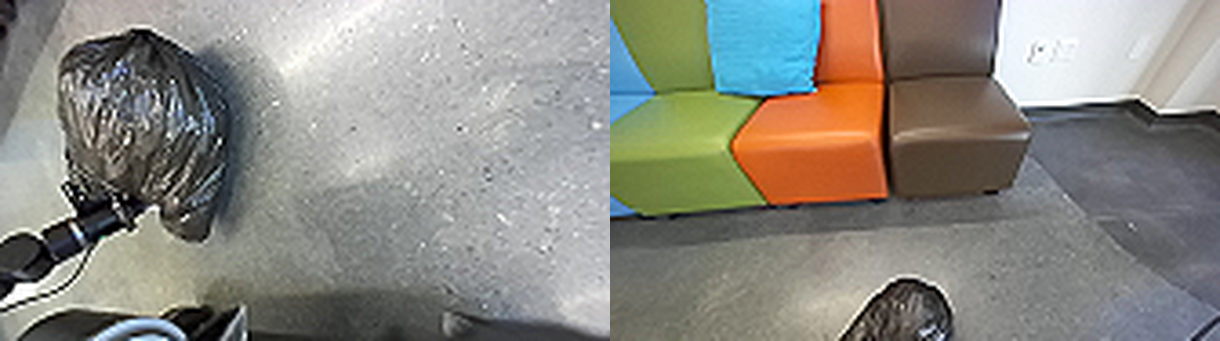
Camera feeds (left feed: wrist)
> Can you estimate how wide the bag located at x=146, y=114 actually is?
22.8 cm
